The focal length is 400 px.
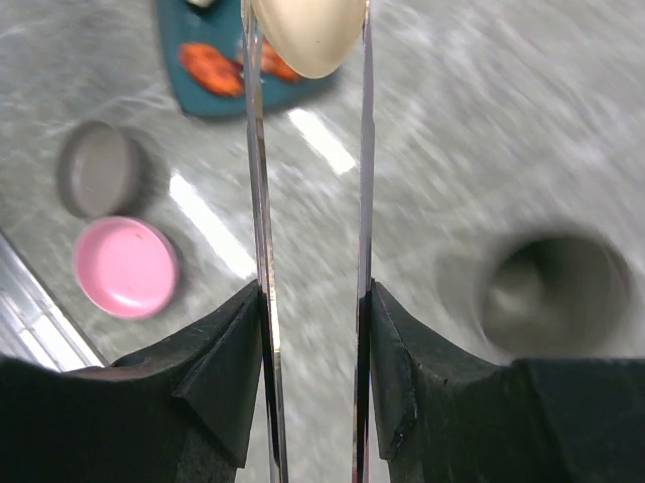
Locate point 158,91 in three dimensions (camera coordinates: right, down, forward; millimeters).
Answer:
(-196, -170, 451)

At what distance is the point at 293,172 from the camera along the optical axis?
1.427 feet

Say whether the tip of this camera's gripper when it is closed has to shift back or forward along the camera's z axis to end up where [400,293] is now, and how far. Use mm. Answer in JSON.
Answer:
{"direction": "forward", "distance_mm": 274}

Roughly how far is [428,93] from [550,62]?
0.128m

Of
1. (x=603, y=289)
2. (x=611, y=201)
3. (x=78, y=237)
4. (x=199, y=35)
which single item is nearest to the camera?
(x=603, y=289)

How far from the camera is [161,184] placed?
1.480 feet

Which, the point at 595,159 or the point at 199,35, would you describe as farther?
the point at 199,35

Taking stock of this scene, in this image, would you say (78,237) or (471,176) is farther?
(78,237)

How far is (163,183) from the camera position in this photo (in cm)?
45.1

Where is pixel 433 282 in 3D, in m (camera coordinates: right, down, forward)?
(0.110, 0.045, 0.420)

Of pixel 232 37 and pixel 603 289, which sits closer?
pixel 603 289

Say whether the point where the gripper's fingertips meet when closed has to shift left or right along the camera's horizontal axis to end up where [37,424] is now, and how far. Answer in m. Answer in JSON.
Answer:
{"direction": "left", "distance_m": 0.022}

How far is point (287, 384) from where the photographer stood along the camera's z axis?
43.6cm

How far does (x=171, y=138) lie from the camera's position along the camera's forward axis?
450 mm

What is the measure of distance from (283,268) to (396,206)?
13.9 centimetres

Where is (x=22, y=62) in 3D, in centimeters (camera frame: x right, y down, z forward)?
(-36.8, -21.2, 47.0)

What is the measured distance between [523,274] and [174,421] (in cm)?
41.4

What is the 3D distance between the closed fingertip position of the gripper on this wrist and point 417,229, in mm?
291

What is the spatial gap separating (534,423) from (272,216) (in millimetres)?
416

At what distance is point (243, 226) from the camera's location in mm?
441

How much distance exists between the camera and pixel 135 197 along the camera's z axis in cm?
45.4

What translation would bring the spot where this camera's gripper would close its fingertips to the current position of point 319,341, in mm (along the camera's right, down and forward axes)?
(-6, 93, 283)

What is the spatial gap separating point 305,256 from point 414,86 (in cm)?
21.6

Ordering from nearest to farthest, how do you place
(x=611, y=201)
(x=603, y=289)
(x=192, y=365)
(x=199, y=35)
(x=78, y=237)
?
(x=192, y=365) < (x=603, y=289) < (x=611, y=201) < (x=199, y=35) < (x=78, y=237)

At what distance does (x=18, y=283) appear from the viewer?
1.541ft

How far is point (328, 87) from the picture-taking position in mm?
431

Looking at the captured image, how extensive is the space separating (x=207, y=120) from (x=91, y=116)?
5.63 inches
